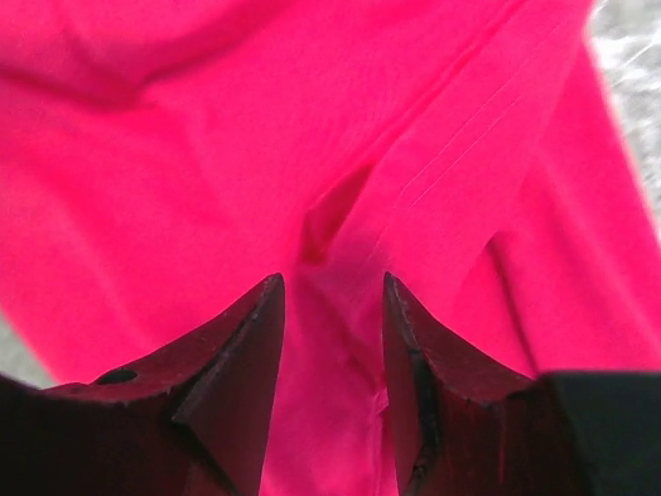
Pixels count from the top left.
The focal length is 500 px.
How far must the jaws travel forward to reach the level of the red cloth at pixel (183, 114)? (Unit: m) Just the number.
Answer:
0.048
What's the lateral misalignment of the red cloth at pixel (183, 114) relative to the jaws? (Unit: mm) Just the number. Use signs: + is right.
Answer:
-49
